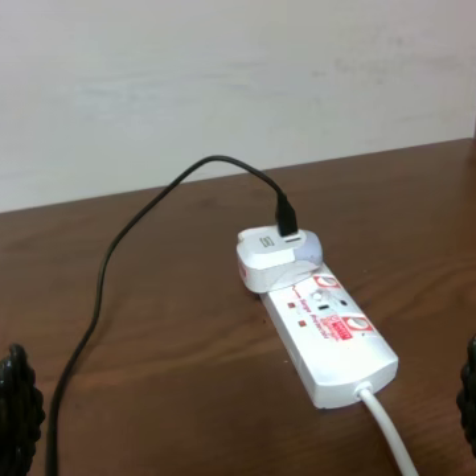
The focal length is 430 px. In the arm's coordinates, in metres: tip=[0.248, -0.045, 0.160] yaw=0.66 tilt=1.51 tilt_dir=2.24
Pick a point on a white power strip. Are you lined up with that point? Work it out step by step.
White power strip: at (331, 329)
Spot straight below the gripper: below the image
Error right in the image ≈ 0.052 m
Error up in the image ≈ 0.172 m
Image right, in the arm's axes = (cos(yaw), sin(yaw)) = (cos(0.66), sin(0.66)) = (0.790, 0.613)
Image up, in the arm's axes = (-sin(yaw), cos(yaw)) = (-0.613, 0.790)
Move = error right × image right + error up × image up = 0.052 × (0.790, 0.613) + 0.172 × (-0.613, 0.790) = (-0.064, 0.168) m
Goal = tip + move = (0.248, -0.045) + (-0.064, 0.168) = (0.184, 0.123) m
Distance to move = √((-0.064)² + 0.168²) = 0.180 m
Lined up (within 0.02 m)? 0.180 ≥ 0.02, so no
